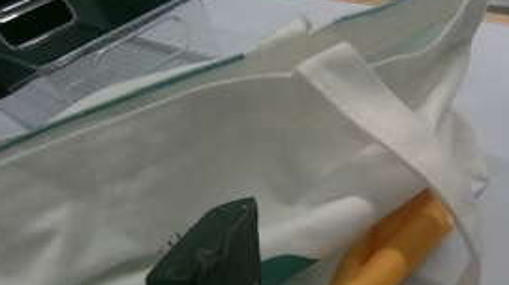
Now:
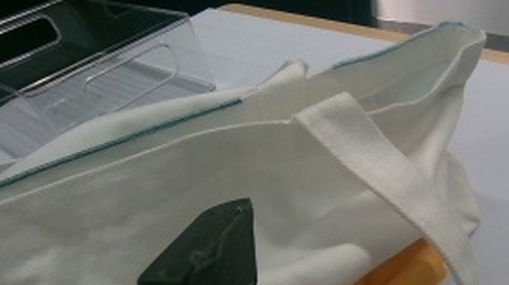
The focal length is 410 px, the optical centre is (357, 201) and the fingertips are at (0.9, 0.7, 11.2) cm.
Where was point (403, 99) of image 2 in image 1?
[406, 51]
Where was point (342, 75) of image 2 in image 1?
[344, 30]
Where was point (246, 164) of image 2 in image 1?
[251, 119]
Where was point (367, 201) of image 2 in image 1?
[372, 154]
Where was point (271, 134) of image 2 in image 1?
[273, 87]
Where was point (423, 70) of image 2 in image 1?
[429, 26]
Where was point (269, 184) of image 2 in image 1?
[274, 141]
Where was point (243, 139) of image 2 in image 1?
[245, 93]
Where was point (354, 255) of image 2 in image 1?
[358, 208]
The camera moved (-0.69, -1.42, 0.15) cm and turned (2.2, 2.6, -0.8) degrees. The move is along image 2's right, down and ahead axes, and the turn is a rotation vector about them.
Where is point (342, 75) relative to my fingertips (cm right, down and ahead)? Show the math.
Same point in image 1: (344, 30)
Lens distortion: small
With the camera's turn undone = (344, 30) rotated by (-2.2, -2.6, 0.8) degrees = (328, 48)
Disparity in y = 48 - 75 = -27 px
Pixels from centre = 48 - 201 = -153 px
Depth = (focal length · move down - pixels from centre · move ahead) / disparity = (410 · (-1.42) - (-153) · 0.15) / (-27) = (-582.2 - (-22.95)) / (-27) = -559.25 / (-27) = 20.7 cm
Right of the camera = (x - centre x) · depth / focal length = (342 - 357) · 20.7 / 410 = -0.8 cm
Down from the camera = (y - centre y) · depth / focal length = (75 - 201) · 20.7 / 410 = -6.4 cm
From the fingertips = (right, down, depth) - fingertips = (-0.8, -6.4, 20.7) - (0.9, 0.7, 11.2) = (-1.7, -7.1, 9.5) cm
Would closing now pinch that exact spot? no
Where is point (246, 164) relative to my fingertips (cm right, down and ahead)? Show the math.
Same point in image 1: (251, 119)
Lens distortion: small
With the camera's turn undone = (251, 119) rotated by (-2.2, -2.6, 0.8) degrees = (233, 133)
Disparity in y = 133 - 164 = -31 px
Pixels from centre = 133 - 201 = -68 px
Depth = (focal length · move down - pixels from centre · move ahead) / disparity = (410 · (-1.42) - (-68) · 0.15) / (-31) = (-582.2 - (-10.2)) / (-31) = -572 / (-31) = 18.5 cm
Right of the camera = (x - centre x) · depth / focal length = (246 - 357) · 18.5 / 410 = -5.0 cm
Down from the camera = (y - centre y) · depth / focal length = (164 - 201) · 18.5 / 410 = -1.7 cm
From the fingertips = (right, down, depth) - fingertips = (-5.0, -1.7, 18.5) - (0.9, 0.7, 11.2) = (-5.9, -2.4, 7.3) cm
Would closing now pinch that exact spot? no
